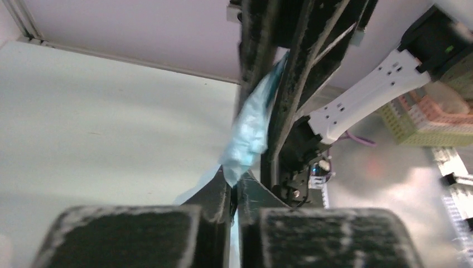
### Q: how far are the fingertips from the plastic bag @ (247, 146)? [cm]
It measures 5.8 centimeters.

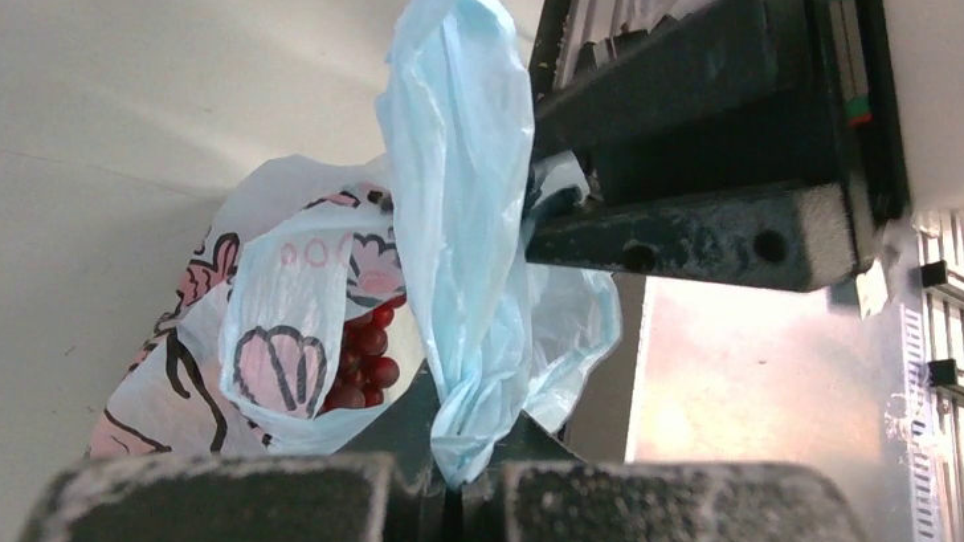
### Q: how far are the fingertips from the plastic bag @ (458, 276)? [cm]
It measures 5.8 centimeters.

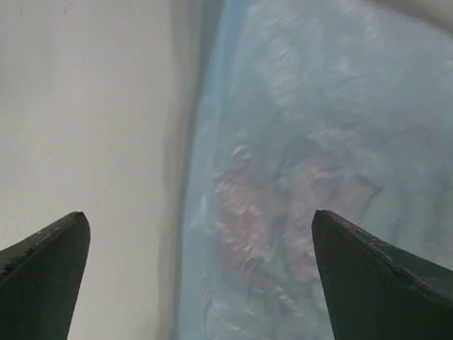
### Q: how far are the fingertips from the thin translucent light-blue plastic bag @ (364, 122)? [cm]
It measures 19.6 centimeters.

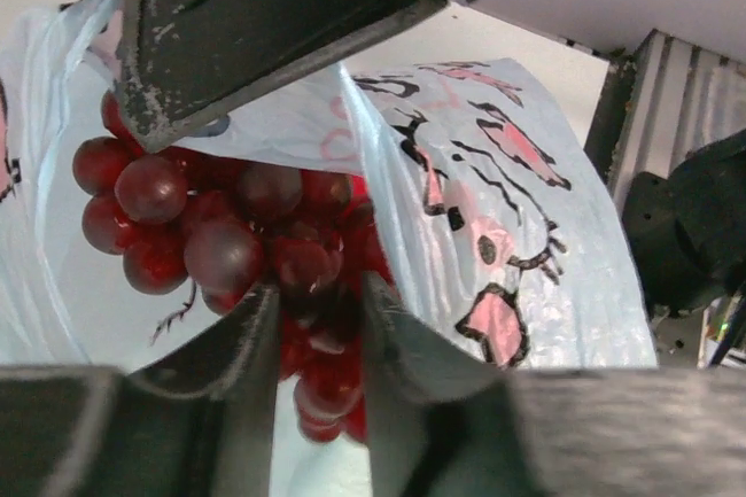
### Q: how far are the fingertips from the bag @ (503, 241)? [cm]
It measures 5.4 centimeters.

